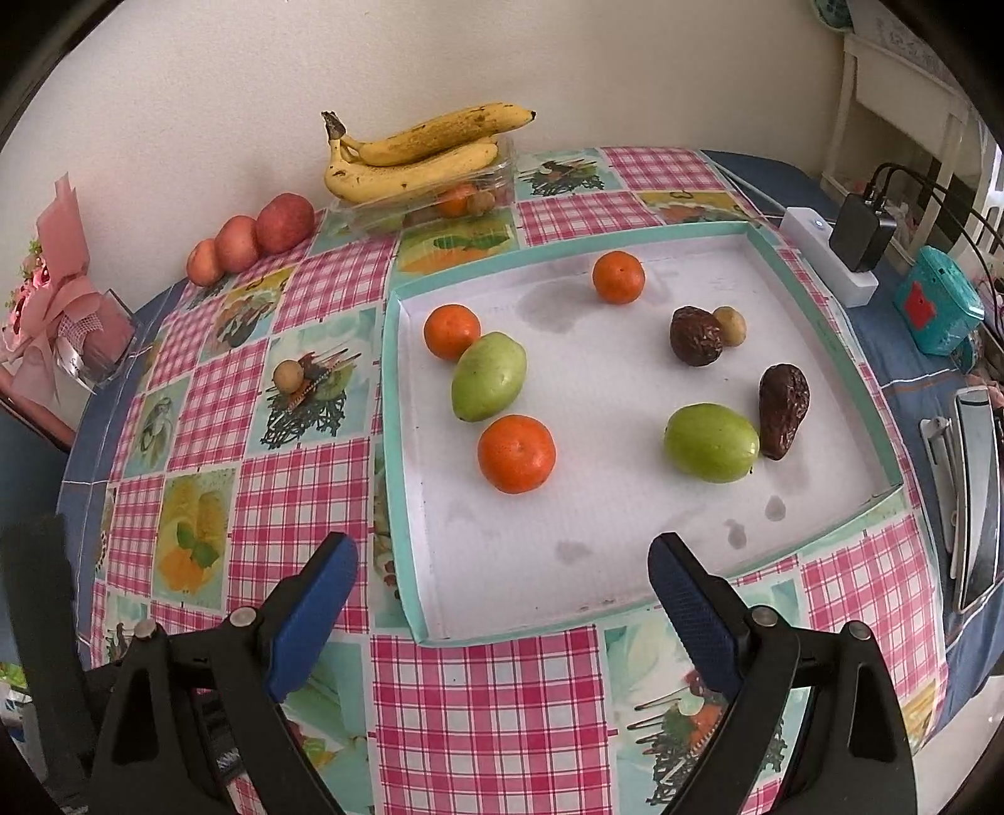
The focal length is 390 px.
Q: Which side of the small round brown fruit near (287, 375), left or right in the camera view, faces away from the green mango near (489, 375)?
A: left
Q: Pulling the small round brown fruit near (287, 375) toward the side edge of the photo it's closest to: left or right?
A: left
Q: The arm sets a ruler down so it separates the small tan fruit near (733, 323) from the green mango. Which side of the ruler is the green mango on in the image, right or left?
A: left
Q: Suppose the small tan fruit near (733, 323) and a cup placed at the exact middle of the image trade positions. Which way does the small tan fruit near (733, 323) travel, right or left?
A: left
